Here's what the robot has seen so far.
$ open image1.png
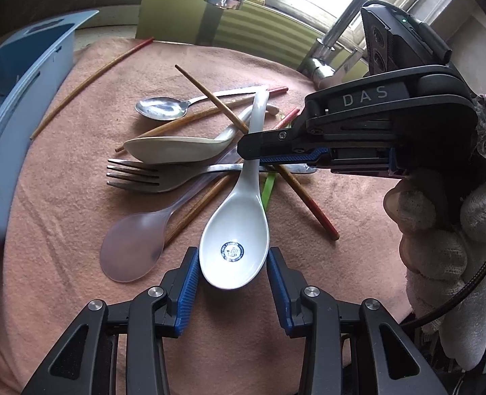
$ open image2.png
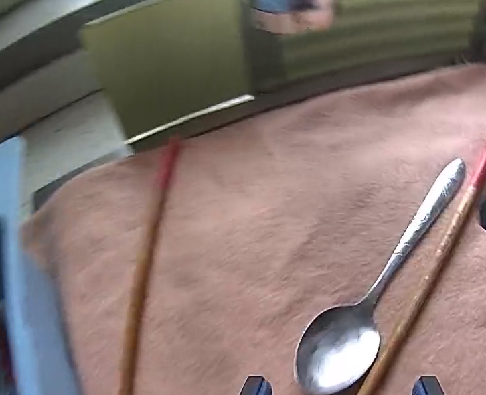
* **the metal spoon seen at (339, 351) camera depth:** 17 centimetres
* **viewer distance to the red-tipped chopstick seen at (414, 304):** 18 centimetres
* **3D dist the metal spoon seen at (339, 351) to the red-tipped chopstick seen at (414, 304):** 4 centimetres
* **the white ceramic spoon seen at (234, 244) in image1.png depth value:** 12 centimetres
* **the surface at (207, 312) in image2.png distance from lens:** 20 centimetres
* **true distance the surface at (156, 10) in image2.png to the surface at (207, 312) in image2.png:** 20 centimetres
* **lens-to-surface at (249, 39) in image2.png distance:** 30 centimetres
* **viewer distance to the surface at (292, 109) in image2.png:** 28 centimetres
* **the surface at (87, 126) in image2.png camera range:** 35 centimetres
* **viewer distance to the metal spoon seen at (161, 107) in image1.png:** 16 centimetres
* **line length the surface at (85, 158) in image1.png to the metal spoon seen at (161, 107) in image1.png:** 8 centimetres
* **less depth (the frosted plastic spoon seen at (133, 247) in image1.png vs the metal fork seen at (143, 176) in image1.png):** the frosted plastic spoon
